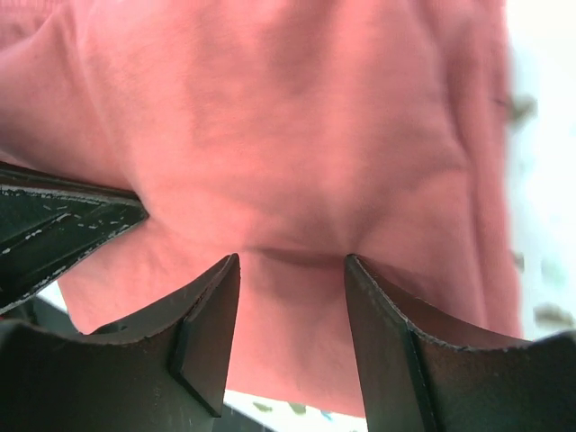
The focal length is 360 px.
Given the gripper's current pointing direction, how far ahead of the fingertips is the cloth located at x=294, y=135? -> about 26 millimetres
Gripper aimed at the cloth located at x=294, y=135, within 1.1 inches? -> no
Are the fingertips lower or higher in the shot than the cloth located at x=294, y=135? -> lower
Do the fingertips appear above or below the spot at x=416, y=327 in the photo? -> above
